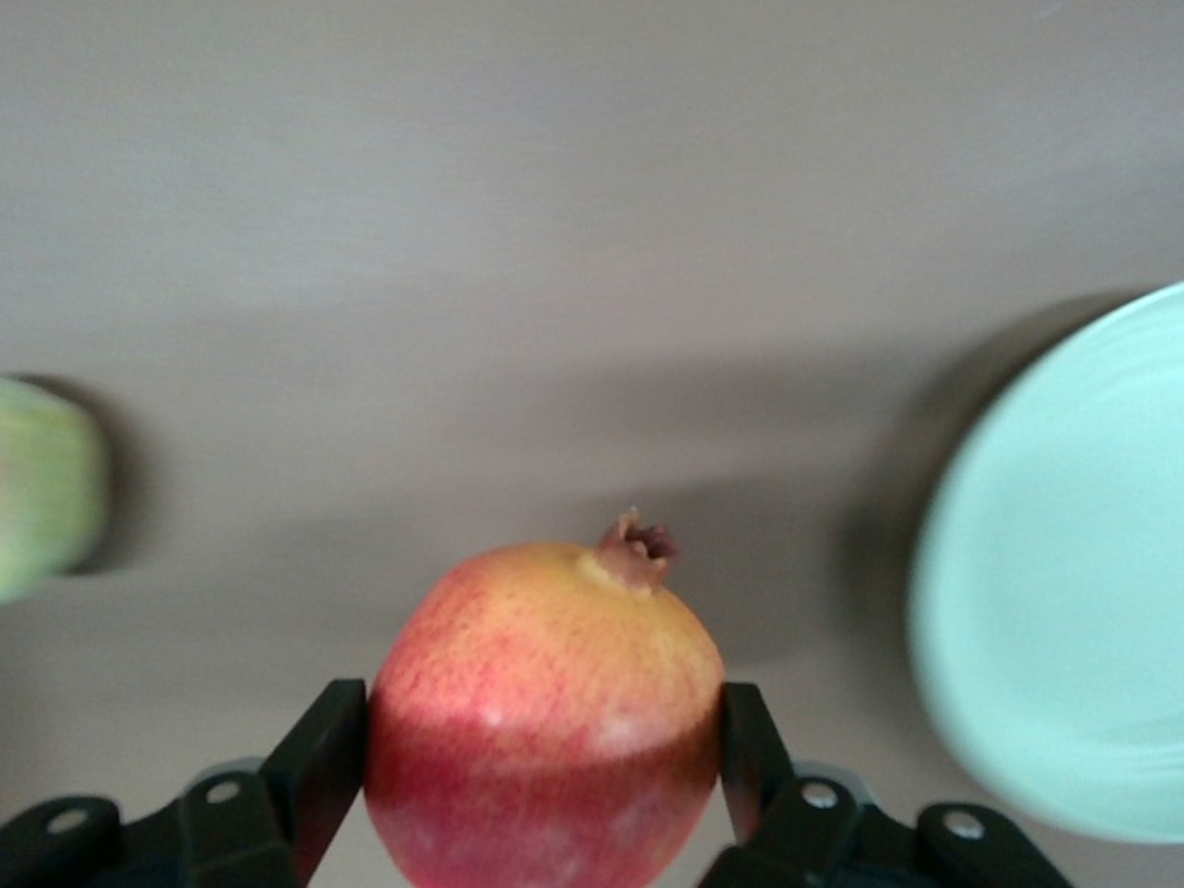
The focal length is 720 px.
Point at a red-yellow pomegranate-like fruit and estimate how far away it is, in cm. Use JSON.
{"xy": [544, 744], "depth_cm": 12.5}
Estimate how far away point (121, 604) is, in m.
0.291
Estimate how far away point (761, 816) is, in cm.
10.7
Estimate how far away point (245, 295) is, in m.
0.268
